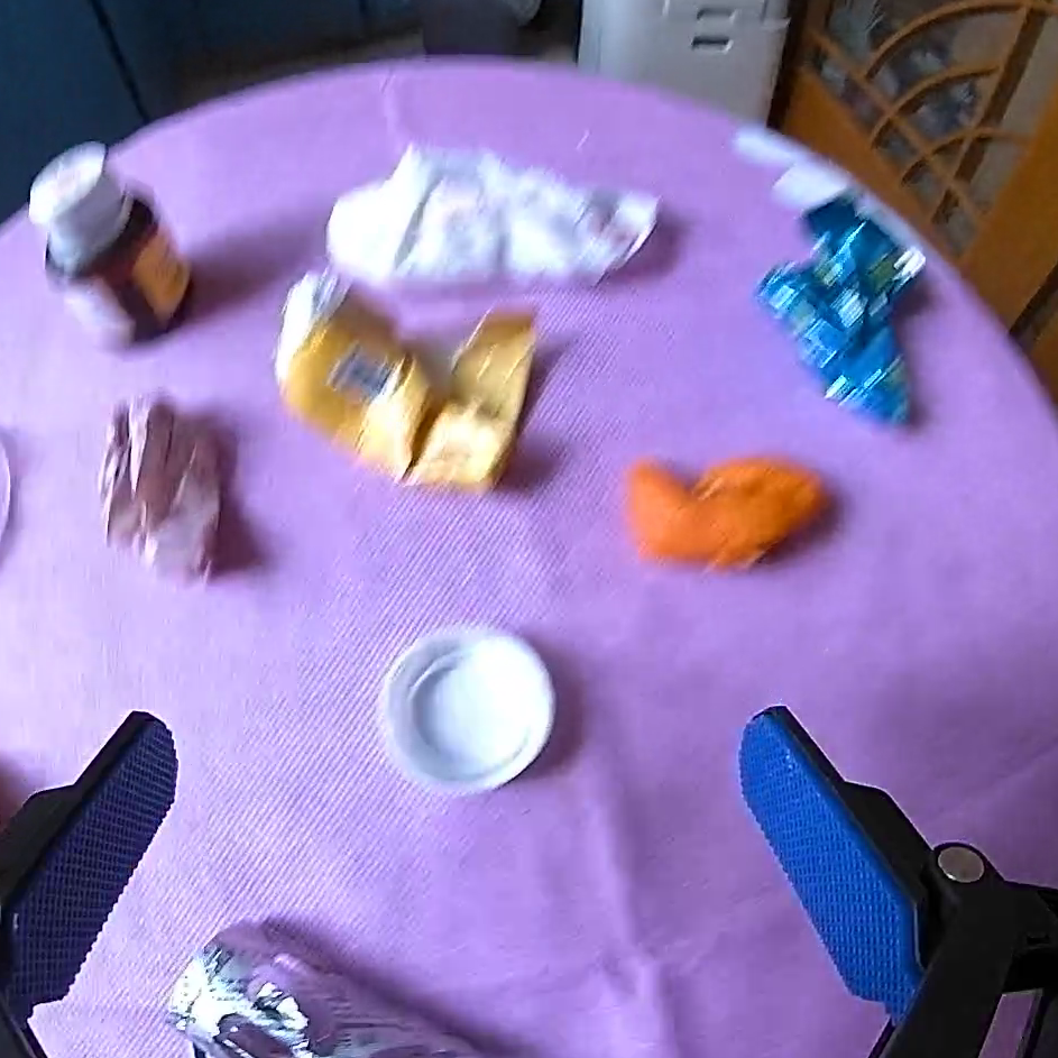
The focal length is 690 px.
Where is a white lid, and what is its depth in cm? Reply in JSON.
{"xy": [468, 708], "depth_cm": 17.1}
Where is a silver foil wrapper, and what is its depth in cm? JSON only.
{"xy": [333, 1052], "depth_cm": 12.1}
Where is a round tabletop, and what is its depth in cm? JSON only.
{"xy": [683, 877], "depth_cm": 14.9}
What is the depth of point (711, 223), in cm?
22.9
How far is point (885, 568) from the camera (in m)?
0.173
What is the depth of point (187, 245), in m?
0.249
